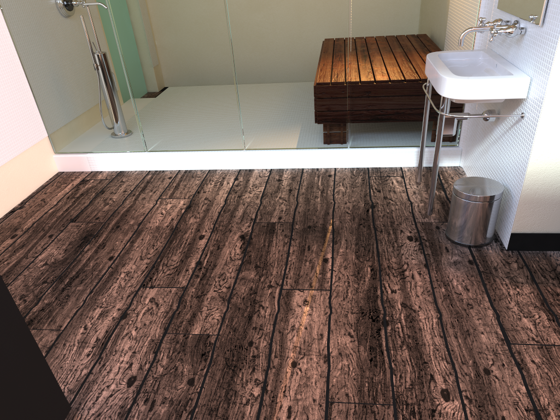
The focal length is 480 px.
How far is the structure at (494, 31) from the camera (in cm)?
213.0
